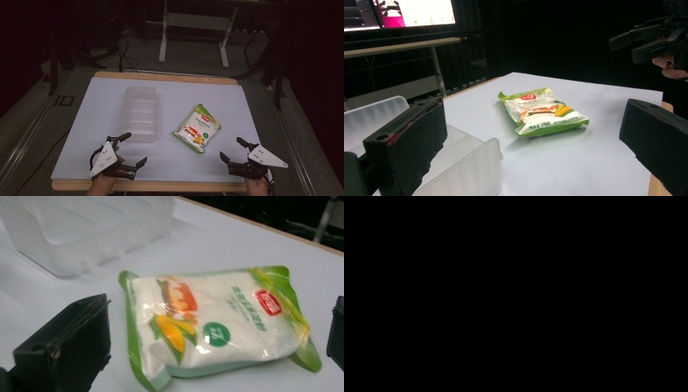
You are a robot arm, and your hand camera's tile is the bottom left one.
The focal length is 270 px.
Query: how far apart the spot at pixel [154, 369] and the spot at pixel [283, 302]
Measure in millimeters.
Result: approx. 158 mm
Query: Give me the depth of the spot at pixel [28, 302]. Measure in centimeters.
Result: approx. 31.4 cm
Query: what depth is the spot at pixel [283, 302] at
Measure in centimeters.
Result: approx. 28.4 cm
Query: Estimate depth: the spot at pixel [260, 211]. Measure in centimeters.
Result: approx. 219.9 cm
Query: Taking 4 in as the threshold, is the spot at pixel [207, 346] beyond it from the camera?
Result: yes
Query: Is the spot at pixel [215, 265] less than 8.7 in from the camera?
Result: no
